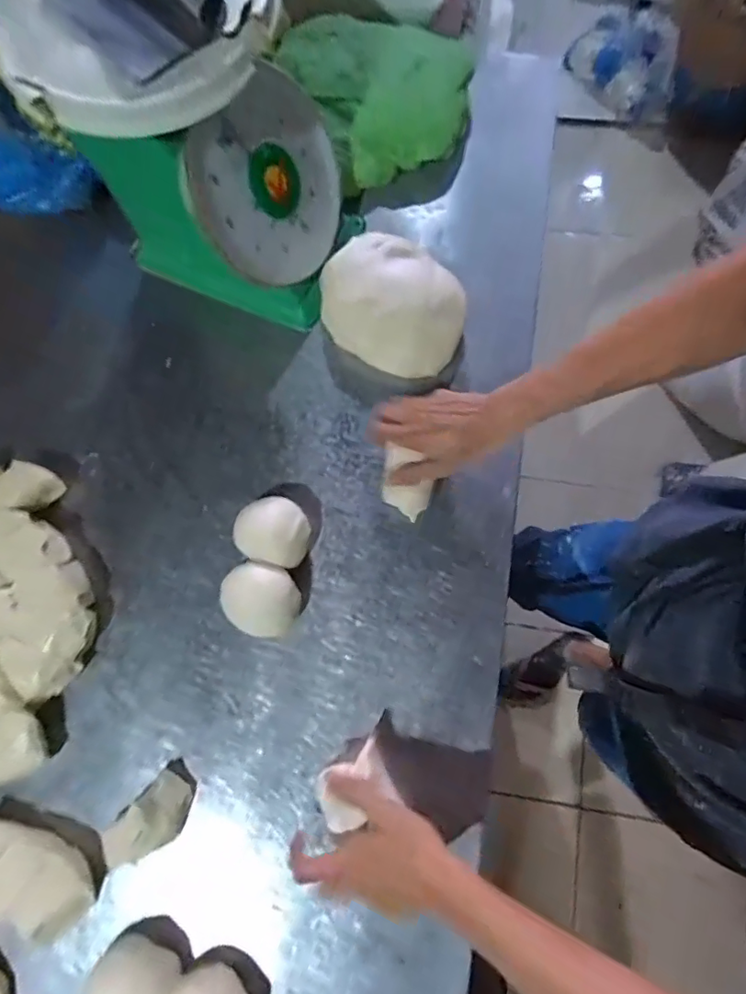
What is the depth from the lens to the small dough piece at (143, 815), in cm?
49.4
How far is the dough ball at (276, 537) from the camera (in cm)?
55.8
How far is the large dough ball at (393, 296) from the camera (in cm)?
60.6
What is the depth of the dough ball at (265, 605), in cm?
53.9
